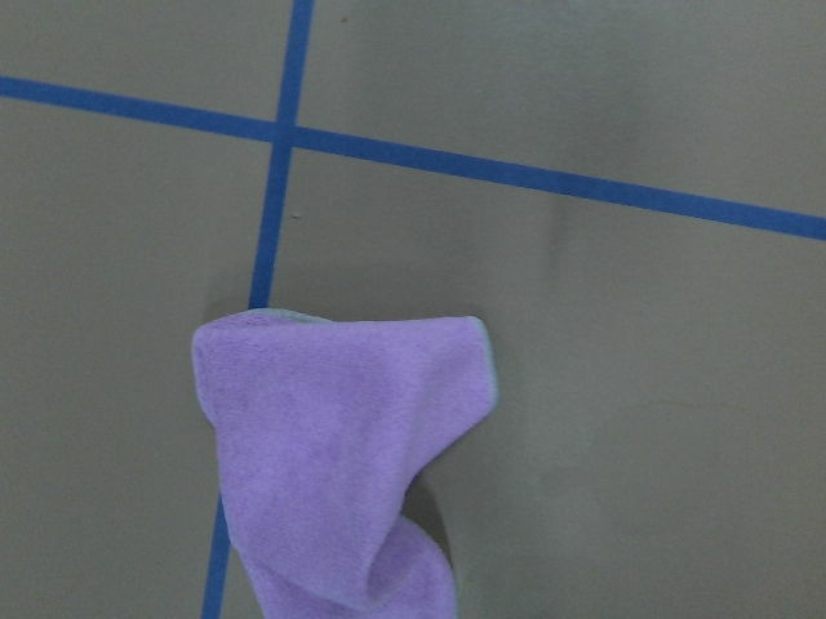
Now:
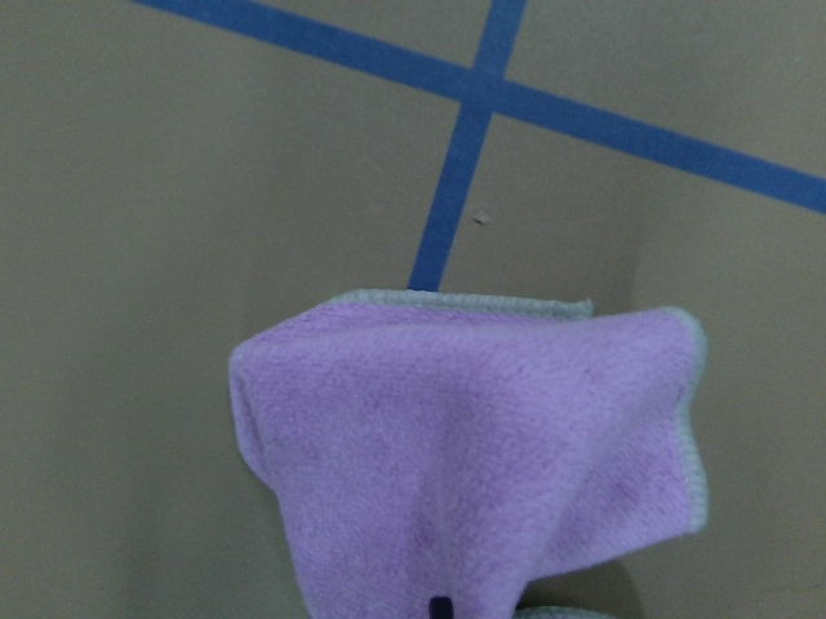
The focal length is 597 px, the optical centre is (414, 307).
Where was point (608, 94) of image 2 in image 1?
[365, 125]
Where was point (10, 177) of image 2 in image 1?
out of view
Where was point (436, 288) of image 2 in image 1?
[273, 264]
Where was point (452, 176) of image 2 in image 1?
[272, 190]
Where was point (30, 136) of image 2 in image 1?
out of view
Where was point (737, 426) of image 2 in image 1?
[496, 342]
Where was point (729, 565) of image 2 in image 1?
[513, 450]
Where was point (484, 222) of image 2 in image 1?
[298, 218]
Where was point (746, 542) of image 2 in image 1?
[522, 431]
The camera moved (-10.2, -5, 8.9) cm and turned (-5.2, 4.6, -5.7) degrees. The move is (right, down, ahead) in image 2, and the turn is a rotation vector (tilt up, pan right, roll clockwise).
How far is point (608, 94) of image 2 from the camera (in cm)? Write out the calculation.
Same point in image 1: (365, 125)
Lens distortion: small
With the camera's turn undone = (365, 125) rotated by (5.2, -4.6, 5.7) degrees = (336, 55)
Shift in x = 336 - 608 = -272 px
Pixels from centre = 336 - 414 = -78 px
Depth = (focal length × move right - pixels from centre × move ahead) / shift = (597 × (-10.2) - (-78) × 8.9) / (-272) = (-6089.4 - (-694.2)) / (-272) = -5395.2 / (-272) = 19.8 cm
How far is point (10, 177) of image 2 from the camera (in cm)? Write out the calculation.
Same point in image 1: out of view, so can't triangulate
Depth ≈ 20.6 cm
